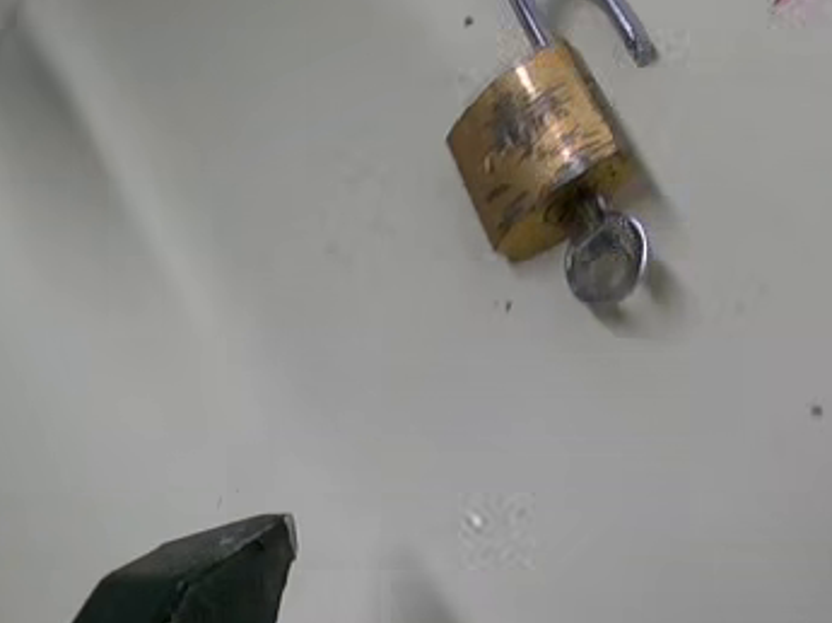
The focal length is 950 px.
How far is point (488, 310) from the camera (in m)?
0.142
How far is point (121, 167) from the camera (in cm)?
18.0
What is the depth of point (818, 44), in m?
0.137
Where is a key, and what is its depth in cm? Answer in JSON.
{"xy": [604, 257], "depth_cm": 13.6}
